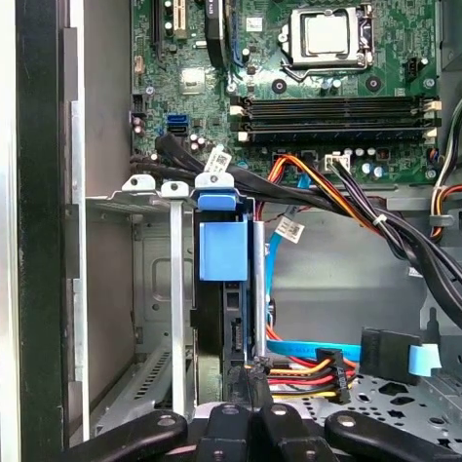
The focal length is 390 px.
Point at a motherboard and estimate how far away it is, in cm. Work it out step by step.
Location: (324, 79)
Opposite edges: (133, 89), (437, 89)
Span in pixels = 437 − 133 = 304 px
True span ≈ 24.4 cm
Depth = focal length × true span ÷ span in pixels = 390 × 24.4 ÷ 304 = 31.3 cm
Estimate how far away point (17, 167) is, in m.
0.159
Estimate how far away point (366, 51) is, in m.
0.302
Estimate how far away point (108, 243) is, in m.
0.266
